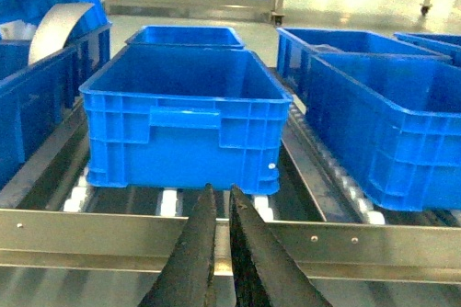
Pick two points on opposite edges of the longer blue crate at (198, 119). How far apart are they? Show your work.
Actual span ~ 29.6 cm
Edges: (87, 114), (284, 123)
Span in the image = sqrt((284 - 87)**2 + (123 - 114)**2) = 197 px
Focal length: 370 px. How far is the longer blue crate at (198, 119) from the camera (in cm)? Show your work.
Distance from the camera = focal length * actual span / span in the image = 370 * 29.6 / 197 = 55.6 cm
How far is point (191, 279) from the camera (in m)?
0.07
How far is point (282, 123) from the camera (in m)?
0.56
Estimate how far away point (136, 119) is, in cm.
55.4
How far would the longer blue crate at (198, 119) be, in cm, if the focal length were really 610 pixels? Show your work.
Distance from the camera = focal length * actual span / span in the image = 610 * 29.6 / 197 = 91.7 cm
